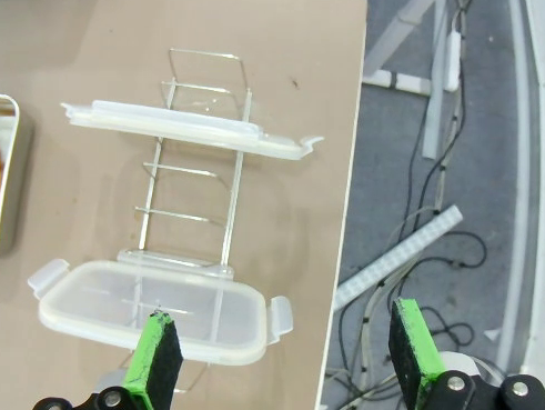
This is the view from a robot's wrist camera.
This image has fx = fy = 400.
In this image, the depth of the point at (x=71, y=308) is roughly 29.9 centimeters.
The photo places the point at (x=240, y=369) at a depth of 40.9 centimeters.
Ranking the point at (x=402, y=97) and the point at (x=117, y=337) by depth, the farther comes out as the point at (x=402, y=97).
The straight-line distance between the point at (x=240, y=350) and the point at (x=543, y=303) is 138.4 centimeters.
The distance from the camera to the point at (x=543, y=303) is 120.2 centimeters.
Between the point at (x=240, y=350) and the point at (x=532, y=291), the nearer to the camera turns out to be the point at (x=240, y=350).
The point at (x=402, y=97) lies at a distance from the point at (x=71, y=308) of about 132.5 centimeters.
